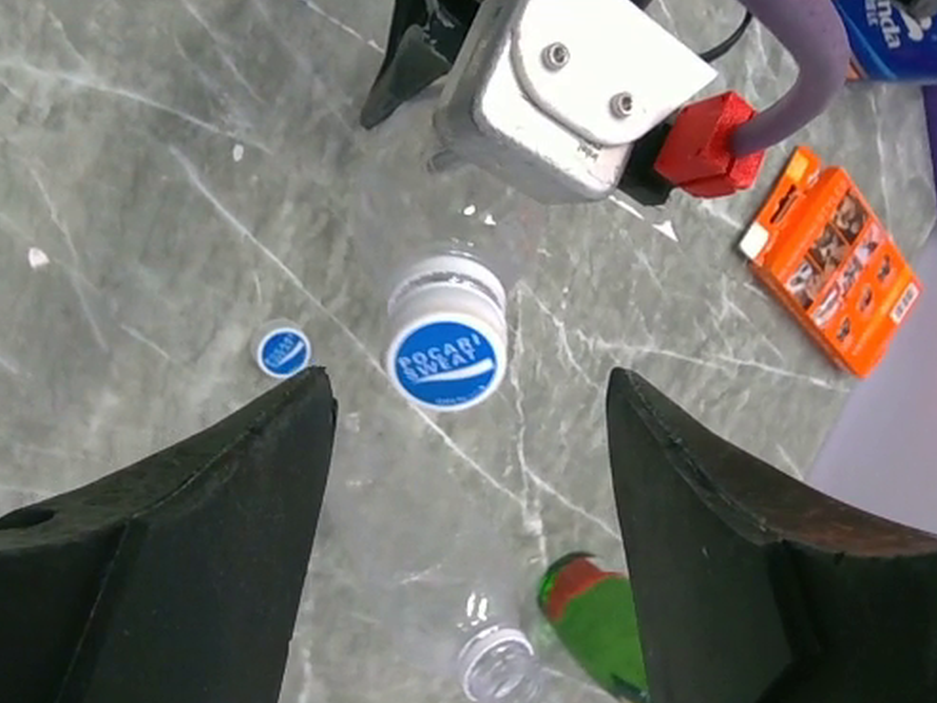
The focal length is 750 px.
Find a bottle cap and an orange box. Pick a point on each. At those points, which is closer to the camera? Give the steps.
Bottle cap: at (447, 356), depth ≈ 18.1 cm
Orange box: at (823, 251), depth ≈ 57.8 cm
Compare the depths: 18.1 < 57.8
Answer: bottle cap
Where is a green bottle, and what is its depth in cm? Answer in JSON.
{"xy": [586, 603], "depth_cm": 52.2}
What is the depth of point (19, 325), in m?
0.357
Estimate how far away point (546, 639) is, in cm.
58.0
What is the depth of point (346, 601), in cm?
48.5
